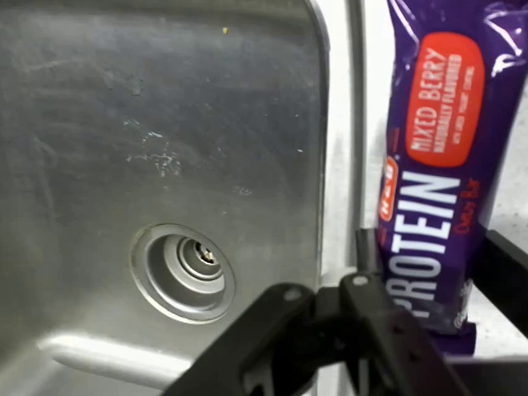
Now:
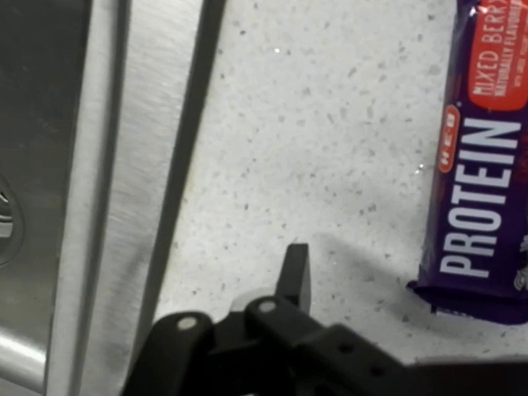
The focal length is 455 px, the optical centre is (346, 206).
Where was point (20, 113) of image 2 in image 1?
[220, 186]
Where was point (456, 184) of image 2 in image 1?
moved
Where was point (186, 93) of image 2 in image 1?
hidden
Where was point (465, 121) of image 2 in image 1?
moved
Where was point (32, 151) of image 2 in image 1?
[233, 214]
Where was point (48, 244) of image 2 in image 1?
[256, 289]
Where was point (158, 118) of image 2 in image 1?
hidden
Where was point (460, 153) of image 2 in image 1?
moved
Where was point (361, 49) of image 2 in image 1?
out of view
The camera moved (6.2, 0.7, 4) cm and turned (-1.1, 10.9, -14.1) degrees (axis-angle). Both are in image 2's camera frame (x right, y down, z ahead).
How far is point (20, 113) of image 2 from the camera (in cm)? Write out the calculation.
In image 1: (220, 186)
Lens distortion: small
Without the rotation = (220, 186) rotated by (1.1, -10.9, 14.1) degrees = (132, 132)
Shift in x = 132 − 20 = 112 px
Pixels from centre = 132 − 346 = -214 px
Depth = (focal length × move right − pixels from centre × move ahead) ÷ shift = (455 × 6.2 − (-214) × 4) ÷ 112 = (2821 − (-856)) ÷ 112 = 3677 ÷ 112 = 32.8 cm
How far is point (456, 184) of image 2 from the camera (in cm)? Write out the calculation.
In image 1: it moved, so can't triangulate
Depth ≈ 15.0 cm
